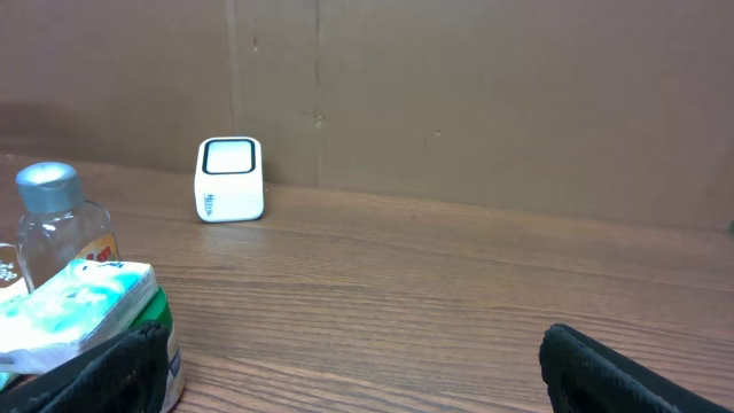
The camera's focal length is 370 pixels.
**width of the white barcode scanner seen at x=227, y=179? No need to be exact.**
Just about 9 centimeters.

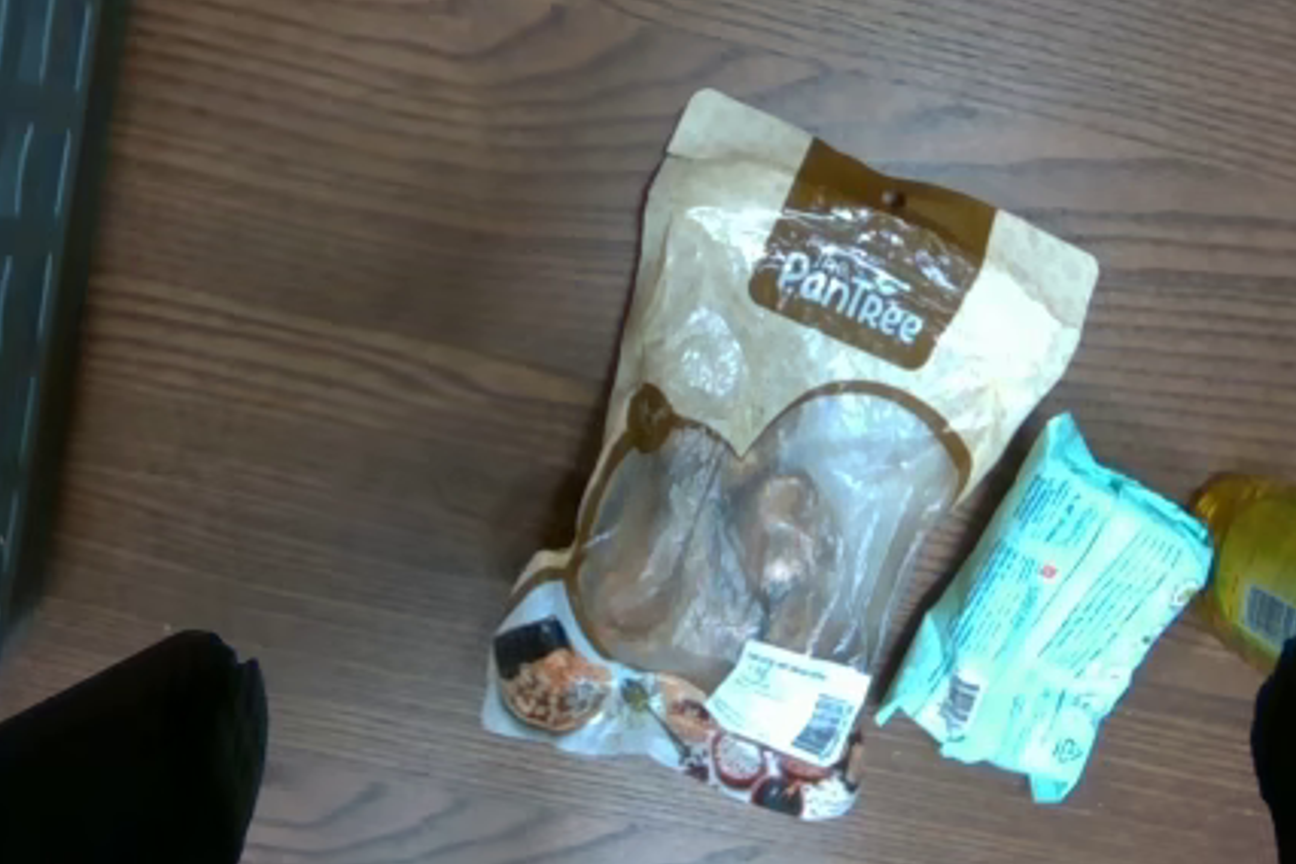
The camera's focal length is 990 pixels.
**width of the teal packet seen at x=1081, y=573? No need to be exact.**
Just about 7 centimeters.

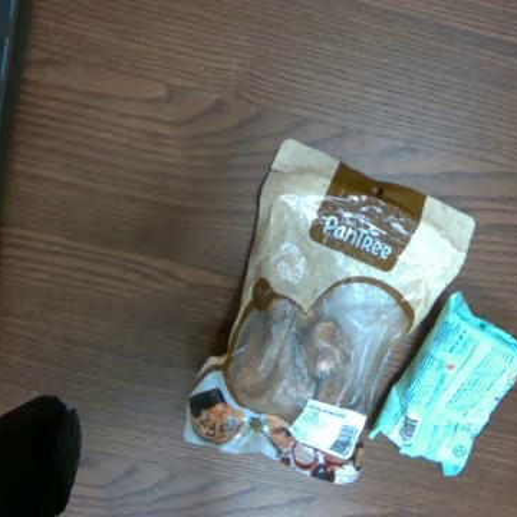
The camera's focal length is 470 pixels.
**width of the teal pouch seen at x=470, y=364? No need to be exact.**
Just about 7 centimeters.

